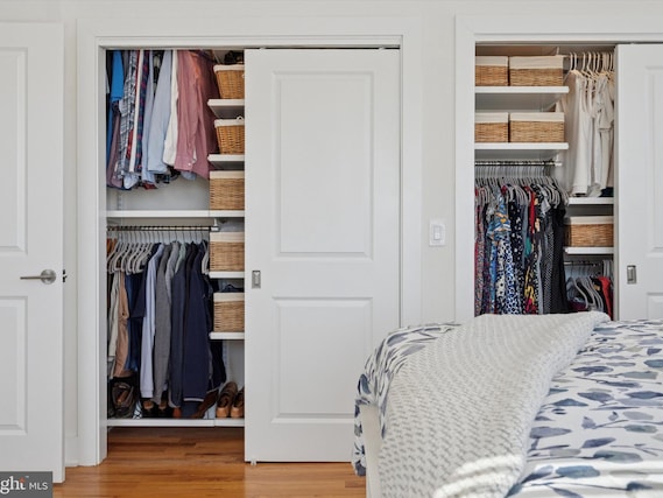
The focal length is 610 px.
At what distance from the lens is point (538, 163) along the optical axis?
10.6 feet

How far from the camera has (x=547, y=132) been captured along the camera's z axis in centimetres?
296

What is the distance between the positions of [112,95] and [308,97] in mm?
991

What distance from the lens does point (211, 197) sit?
3.04m

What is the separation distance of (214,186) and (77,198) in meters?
0.63

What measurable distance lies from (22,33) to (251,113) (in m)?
1.01

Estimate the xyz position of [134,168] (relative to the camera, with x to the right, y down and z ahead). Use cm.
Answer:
(-98, -40, 308)

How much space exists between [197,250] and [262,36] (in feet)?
3.73

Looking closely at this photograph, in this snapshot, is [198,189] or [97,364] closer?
[97,364]

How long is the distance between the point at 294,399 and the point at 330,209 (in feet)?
2.92

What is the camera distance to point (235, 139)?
303cm

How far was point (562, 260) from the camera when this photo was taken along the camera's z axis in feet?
9.93

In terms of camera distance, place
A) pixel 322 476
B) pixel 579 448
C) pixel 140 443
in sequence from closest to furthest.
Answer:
pixel 579 448
pixel 322 476
pixel 140 443

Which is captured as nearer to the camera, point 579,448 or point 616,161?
point 579,448

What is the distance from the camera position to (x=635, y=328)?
167cm

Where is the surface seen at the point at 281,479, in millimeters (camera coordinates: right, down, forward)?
(-215, 991, 2644)

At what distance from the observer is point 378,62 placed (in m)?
2.79

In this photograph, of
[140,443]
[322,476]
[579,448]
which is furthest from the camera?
[140,443]

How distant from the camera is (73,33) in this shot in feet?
9.23

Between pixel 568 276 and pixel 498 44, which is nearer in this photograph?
pixel 498 44

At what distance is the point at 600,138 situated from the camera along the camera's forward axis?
9.89ft

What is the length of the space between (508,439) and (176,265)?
8.64ft

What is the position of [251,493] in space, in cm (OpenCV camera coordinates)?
(-33, 99, 250)
